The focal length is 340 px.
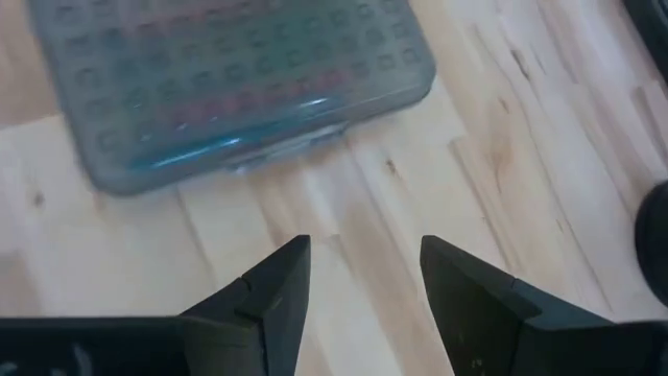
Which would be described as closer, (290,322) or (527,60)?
(290,322)

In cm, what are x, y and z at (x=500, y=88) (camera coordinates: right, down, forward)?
(14.3, -8.8, 29.0)

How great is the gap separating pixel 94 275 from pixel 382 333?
0.192m

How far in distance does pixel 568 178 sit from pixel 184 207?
31.1cm

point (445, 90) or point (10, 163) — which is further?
point (445, 90)

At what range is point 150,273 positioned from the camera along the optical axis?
21.5 cm

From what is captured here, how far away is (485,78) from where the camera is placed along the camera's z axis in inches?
11.34

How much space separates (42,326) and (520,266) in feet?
0.979

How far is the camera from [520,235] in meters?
0.273

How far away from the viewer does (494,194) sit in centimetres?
27.4

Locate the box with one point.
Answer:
(230, 84)

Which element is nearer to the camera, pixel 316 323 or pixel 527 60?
pixel 316 323

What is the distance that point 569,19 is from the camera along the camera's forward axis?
316 millimetres

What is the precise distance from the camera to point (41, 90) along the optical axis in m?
0.217

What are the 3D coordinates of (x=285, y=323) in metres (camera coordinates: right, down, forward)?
(-0.011, 0.029, 0.073)

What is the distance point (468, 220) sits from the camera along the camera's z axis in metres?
0.265

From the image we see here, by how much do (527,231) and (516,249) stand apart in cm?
1.9

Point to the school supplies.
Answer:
(251, 94)

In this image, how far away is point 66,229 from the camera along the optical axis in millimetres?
209
